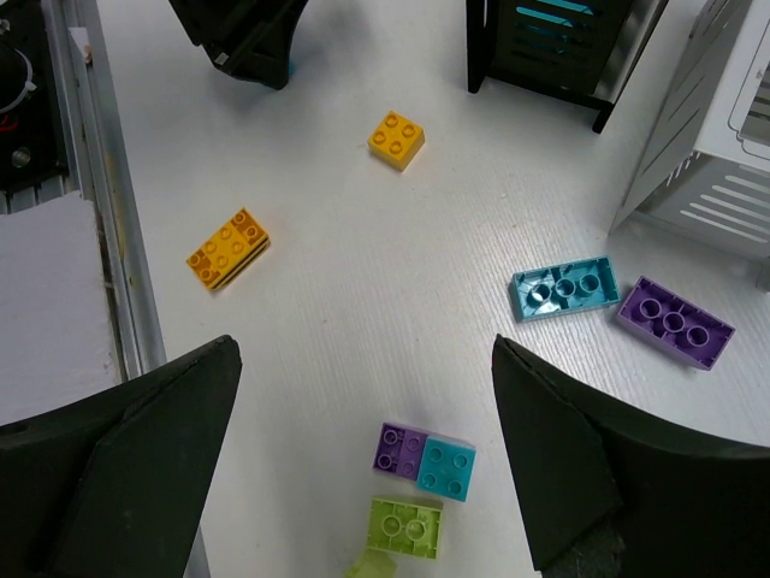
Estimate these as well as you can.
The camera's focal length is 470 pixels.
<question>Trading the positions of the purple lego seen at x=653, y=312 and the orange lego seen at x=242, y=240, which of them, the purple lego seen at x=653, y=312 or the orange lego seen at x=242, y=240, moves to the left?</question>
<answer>The purple lego.</answer>
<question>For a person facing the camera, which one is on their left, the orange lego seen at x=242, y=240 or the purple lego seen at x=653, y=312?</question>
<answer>The purple lego.</answer>
